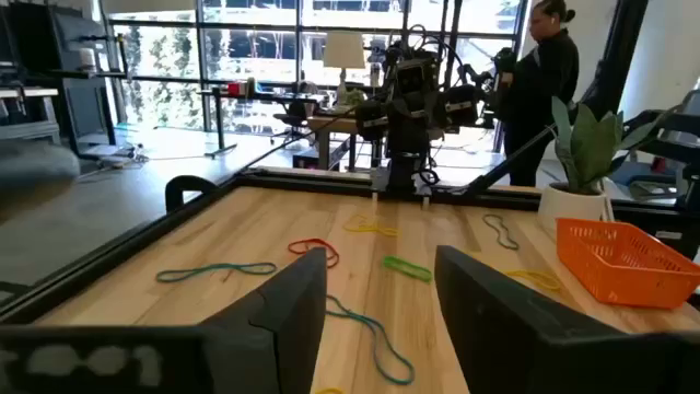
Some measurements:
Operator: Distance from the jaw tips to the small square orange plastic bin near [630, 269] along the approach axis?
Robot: around 25.1 centimetres
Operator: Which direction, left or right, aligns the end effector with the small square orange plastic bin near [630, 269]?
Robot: right
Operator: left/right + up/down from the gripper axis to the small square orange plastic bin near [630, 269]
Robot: 30.3 centimetres right, then 15.3 centimetres down
